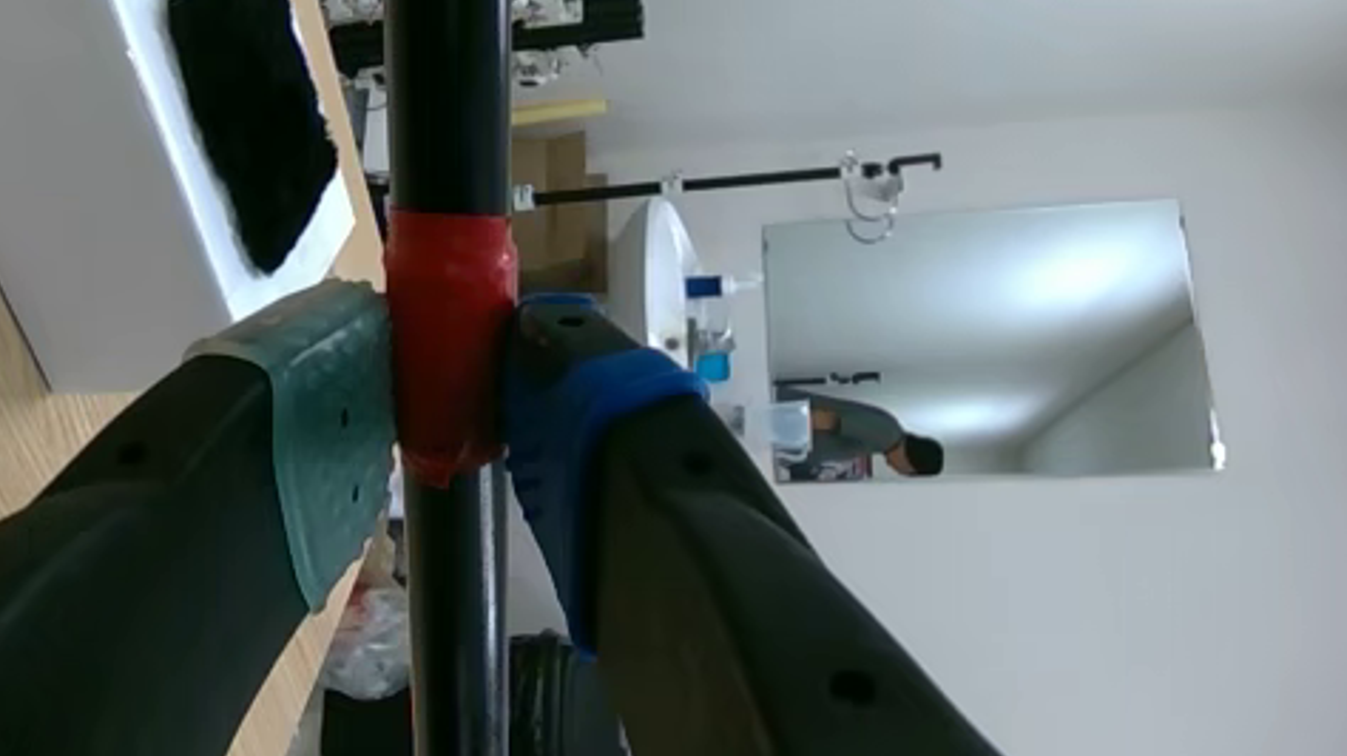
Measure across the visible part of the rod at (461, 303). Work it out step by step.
True size ≈ 1.3 cm
Edge pixels: (390, 304), (515, 303)
Apparent size = √((515 − 390)² + (304 − 303)²) = 125 px
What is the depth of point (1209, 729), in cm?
230.0
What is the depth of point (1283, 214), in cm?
256.2
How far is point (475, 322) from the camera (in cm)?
11.1
